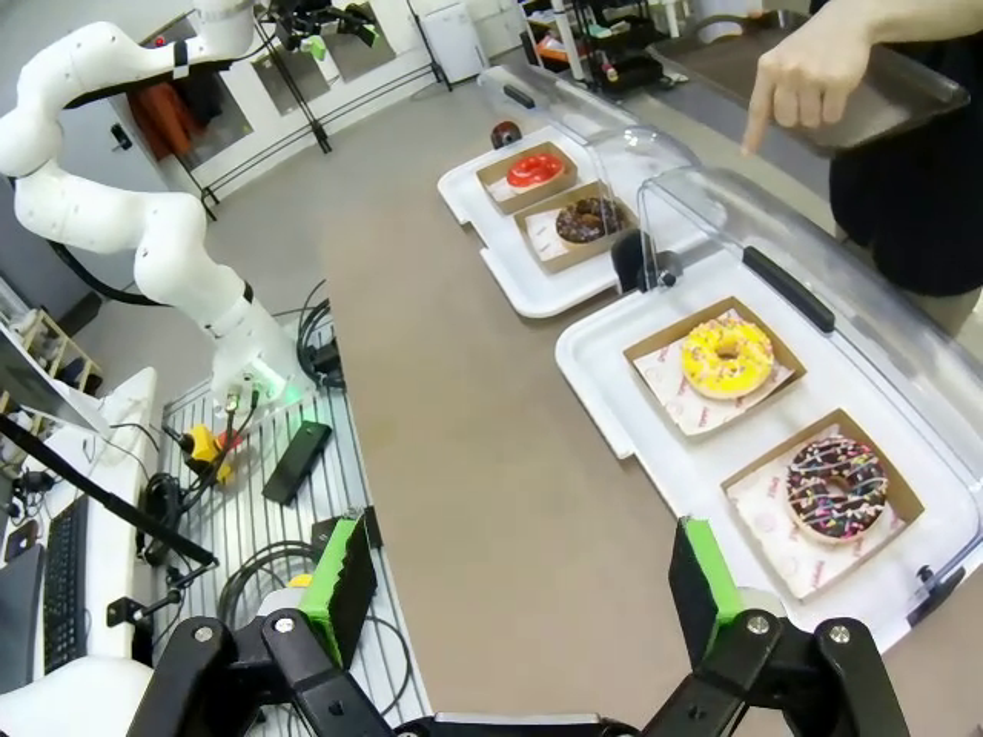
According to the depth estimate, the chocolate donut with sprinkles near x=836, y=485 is 39.7 cm from the camera.
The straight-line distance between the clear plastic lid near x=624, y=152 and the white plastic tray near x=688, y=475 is 34.4 cm.
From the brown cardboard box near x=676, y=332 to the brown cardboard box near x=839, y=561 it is 29.0 cm.
